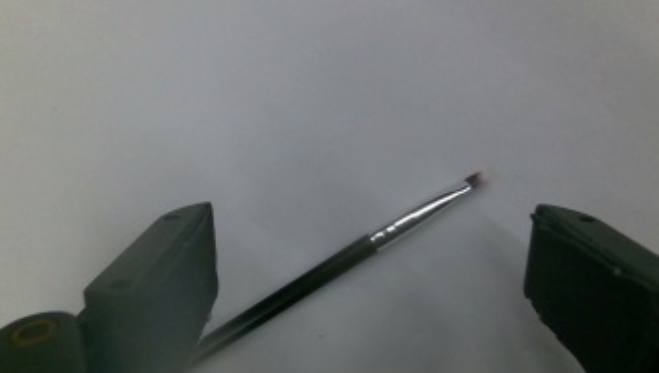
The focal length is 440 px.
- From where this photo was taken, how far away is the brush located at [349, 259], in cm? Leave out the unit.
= 12.3
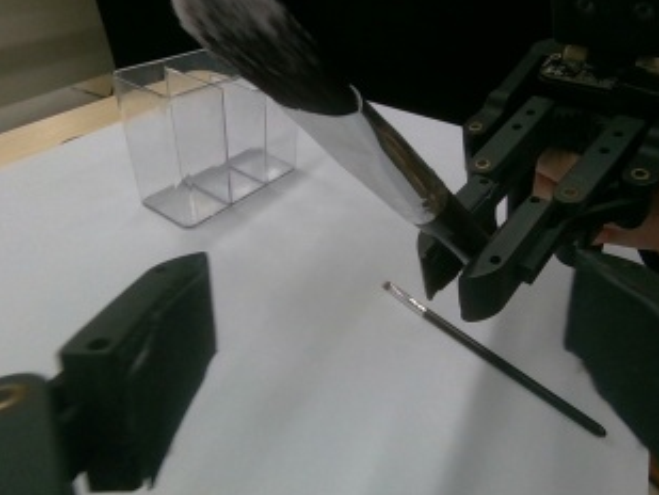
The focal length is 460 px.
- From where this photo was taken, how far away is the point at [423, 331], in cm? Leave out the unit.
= 28.0
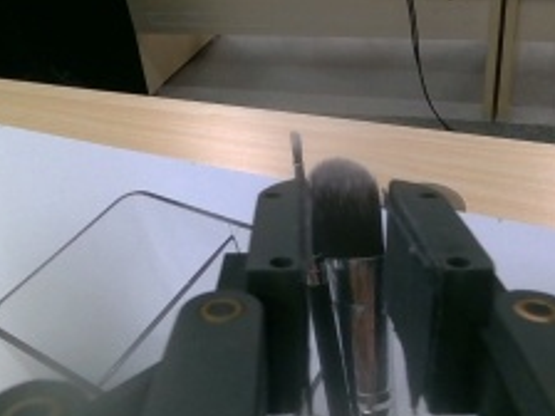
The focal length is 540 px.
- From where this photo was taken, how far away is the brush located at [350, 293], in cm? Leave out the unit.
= 11.3
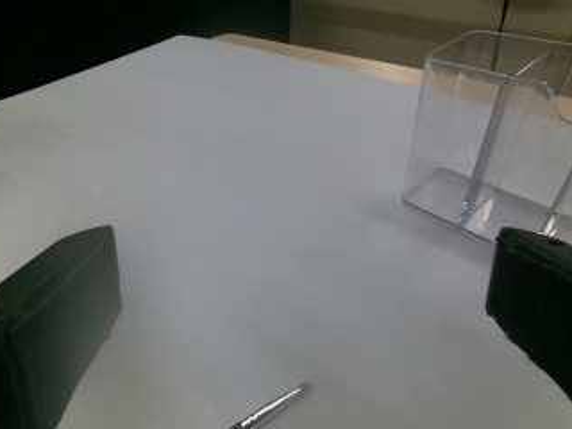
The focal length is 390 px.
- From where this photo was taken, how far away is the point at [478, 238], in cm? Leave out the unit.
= 24.5
